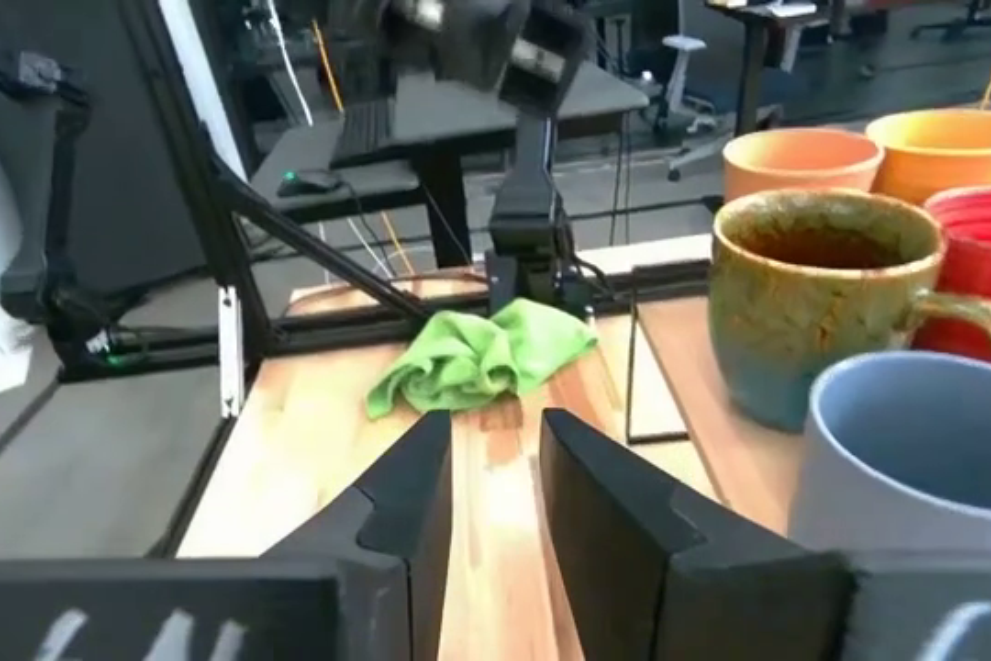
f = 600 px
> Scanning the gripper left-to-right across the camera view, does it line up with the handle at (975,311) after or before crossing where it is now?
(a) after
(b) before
a
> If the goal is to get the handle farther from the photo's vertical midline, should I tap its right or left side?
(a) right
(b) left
b
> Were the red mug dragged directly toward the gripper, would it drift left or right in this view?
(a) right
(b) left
b
